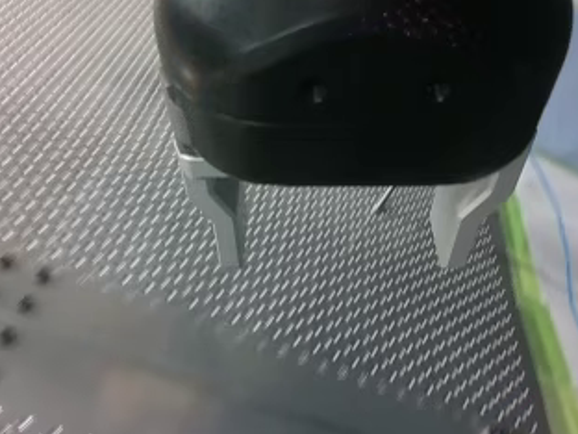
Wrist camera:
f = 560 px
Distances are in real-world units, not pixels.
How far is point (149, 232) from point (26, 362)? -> 0.167 m
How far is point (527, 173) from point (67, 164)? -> 0.767 m
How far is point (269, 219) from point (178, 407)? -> 0.247 m
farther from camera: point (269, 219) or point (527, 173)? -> point (527, 173)
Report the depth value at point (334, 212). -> 0.669 m
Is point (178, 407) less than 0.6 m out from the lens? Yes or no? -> yes
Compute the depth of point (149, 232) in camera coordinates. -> 0.528 m
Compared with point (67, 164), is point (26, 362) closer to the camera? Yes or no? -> yes
